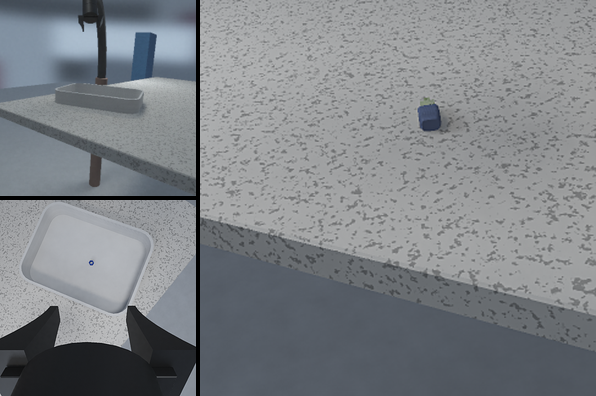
Input: Is it the case that the nut seen at <91, 261> lies farther from the camera than pixel <170, 305>?
Output: Nope
Input: the depth at pixel <188, 260>?
Output: The camera is separated from pixel <188, 260> by 16.5 inches.
Input: Guess how far pixel <31, 297> is from the lens.
Output: Pixel <31, 297> lies at roughly 17.3 inches from the camera.
Input: What's the range from the camera to pixel <119, 249>?
Output: Pixel <119, 249> sits 17.0 inches from the camera.
Input: What's the depth of the tray seen at <72, 251> in this frame?
Output: From the viewpoint of this photo, the tray seen at <72, 251> is 17.3 inches away.
Input: Depth to pixel <106, 289>, please.
Output: Seen from the camera, pixel <106, 289> lies at a depth of 16.7 inches.
Input: Is it more than 30 inches from the camera to pixel <34, 314>?
Output: Nope
